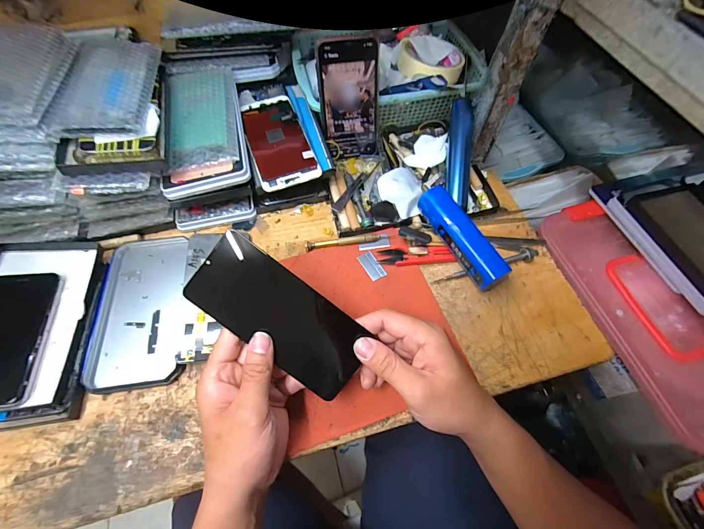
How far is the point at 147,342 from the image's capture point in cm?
35.6

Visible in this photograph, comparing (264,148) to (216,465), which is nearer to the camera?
(216,465)

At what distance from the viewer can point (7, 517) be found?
281mm

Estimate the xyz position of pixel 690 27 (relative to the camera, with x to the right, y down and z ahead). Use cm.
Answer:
(23.4, -16.3, 22.7)

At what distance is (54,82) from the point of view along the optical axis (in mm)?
345

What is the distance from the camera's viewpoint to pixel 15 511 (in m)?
0.282

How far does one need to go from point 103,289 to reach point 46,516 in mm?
209

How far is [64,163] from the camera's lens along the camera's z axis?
0.330 metres

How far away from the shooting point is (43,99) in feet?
1.063

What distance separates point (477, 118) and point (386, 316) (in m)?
0.306

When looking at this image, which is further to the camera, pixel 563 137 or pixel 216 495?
pixel 563 137

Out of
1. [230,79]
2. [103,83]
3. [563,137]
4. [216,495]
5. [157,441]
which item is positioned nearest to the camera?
[216,495]

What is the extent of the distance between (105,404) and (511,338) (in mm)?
422

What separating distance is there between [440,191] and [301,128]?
0.199 meters

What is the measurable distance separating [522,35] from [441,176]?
16.6 centimetres

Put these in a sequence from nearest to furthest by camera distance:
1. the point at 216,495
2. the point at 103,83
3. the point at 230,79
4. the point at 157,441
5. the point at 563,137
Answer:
1. the point at 216,495
2. the point at 157,441
3. the point at 103,83
4. the point at 230,79
5. the point at 563,137

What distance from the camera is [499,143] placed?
24.55 inches

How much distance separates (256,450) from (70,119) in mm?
366

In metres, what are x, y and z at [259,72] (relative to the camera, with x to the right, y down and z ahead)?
(-0.128, -0.267, 0.459)

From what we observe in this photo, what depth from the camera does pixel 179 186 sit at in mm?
374

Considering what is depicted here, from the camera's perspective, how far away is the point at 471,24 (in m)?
0.640

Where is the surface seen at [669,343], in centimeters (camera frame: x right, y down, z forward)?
(36.7, 9.1, 38.1)

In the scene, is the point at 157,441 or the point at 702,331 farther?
the point at 702,331
